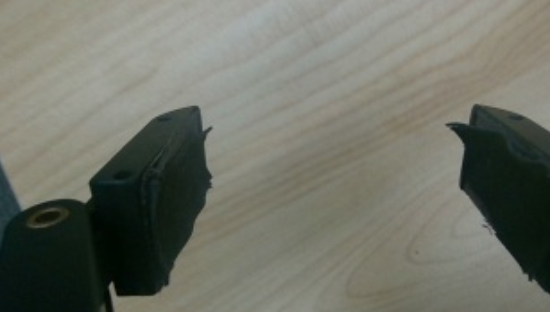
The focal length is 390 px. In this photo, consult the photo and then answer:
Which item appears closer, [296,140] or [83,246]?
[83,246]

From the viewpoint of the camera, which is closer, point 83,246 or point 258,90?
point 83,246

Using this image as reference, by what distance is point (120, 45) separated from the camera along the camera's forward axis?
0.191 m

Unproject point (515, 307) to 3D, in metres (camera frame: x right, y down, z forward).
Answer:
(0.099, 0.062, 0.153)

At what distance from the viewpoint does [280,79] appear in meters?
0.175

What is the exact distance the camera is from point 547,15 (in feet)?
0.509

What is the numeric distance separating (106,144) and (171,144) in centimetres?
11.5

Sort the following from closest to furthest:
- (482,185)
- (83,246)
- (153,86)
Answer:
(83,246), (482,185), (153,86)

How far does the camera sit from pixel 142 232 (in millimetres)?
77

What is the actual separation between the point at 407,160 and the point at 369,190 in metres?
0.021

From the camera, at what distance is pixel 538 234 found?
74 millimetres

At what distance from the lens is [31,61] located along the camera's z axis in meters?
0.199

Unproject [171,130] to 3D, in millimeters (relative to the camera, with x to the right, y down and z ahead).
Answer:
(-25, -6, 96)

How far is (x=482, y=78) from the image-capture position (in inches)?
6.25

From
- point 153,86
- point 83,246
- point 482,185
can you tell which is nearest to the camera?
point 83,246

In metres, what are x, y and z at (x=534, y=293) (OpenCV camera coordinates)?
(0.107, 0.056, 0.152)

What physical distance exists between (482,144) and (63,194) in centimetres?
18.3

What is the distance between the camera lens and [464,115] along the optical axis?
160 millimetres

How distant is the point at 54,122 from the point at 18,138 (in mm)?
20

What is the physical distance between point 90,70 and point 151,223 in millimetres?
143

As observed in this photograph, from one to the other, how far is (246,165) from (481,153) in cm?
10.5

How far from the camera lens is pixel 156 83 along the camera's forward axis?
186 millimetres
